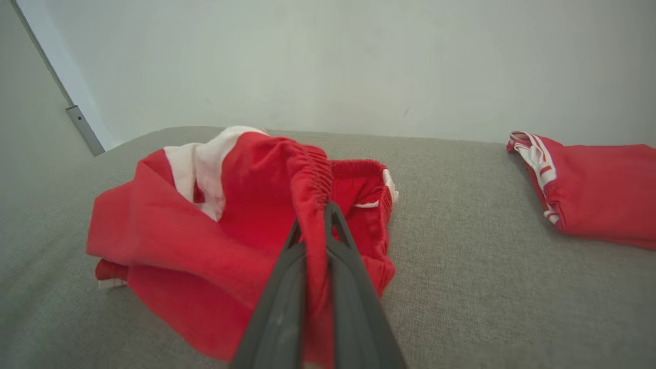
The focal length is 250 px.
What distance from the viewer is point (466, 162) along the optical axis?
29.7 centimetres

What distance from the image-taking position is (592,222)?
17.2 centimetres

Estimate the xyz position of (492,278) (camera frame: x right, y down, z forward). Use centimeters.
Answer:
(11.3, 6.5, 16.9)

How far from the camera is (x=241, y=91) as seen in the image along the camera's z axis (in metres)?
0.639

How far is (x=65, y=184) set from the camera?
1.242ft

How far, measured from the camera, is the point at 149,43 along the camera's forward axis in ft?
2.213

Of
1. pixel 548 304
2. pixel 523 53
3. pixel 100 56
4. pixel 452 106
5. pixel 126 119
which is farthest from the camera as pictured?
pixel 126 119

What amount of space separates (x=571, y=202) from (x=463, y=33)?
35.3 centimetres

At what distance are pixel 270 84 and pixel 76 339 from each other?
55.3 cm

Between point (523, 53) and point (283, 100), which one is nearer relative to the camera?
point (523, 53)

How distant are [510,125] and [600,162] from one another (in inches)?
9.97

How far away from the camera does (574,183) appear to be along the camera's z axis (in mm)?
201

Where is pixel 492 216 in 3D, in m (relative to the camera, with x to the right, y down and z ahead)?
(0.143, 0.028, 0.215)

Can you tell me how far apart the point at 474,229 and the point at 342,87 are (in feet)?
1.384

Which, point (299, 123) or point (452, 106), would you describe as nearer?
point (452, 106)

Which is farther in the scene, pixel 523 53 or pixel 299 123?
pixel 299 123

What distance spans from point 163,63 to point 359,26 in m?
0.570

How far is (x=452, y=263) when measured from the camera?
182 mm

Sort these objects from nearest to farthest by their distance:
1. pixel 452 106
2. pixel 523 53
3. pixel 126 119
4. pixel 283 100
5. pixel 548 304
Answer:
pixel 548 304
pixel 523 53
pixel 452 106
pixel 283 100
pixel 126 119

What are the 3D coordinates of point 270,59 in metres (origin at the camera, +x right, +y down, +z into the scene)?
(-0.127, -0.281, 0.566)

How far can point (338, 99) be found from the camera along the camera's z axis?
21.82 inches

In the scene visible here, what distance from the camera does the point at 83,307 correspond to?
7.58 inches

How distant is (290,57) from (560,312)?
0.579m
